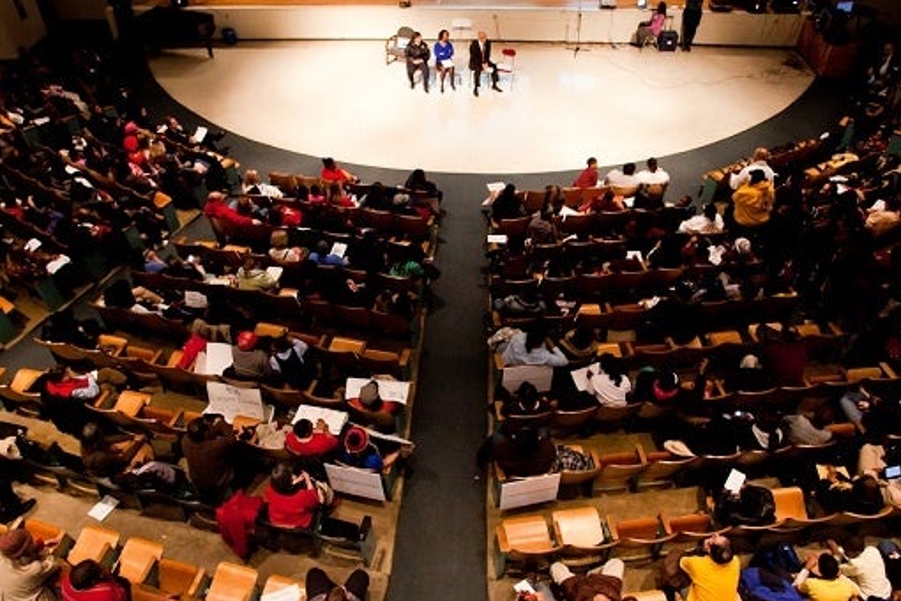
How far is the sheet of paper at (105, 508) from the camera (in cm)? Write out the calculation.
Endpoints: (114, 497), (93, 519)
True size: about 28.2 cm
Size in pixels = sqrt((114 - 93)^2 + (519 - 497)^2) = 30 px
Focal length: about 660 px
Distance = focal length * true size / size in pixels = 660 * 28.2 / 30 = 620.4 cm
